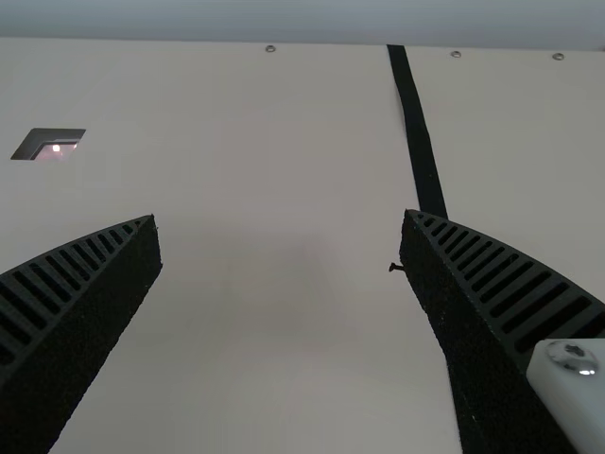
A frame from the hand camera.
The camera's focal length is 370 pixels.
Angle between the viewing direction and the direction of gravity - 36°
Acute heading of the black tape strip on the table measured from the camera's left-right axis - 88°
